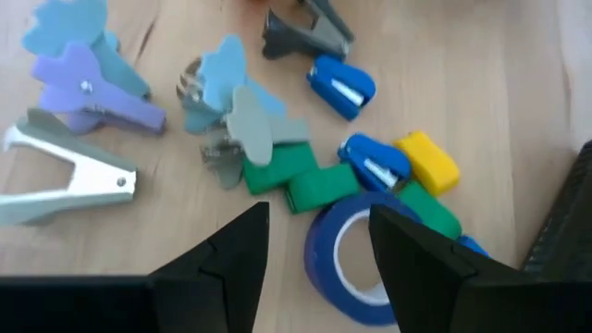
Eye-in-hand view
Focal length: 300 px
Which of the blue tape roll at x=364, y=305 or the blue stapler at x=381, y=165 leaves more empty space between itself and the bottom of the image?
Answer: the blue stapler
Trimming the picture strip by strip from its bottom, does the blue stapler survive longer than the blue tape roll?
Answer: yes
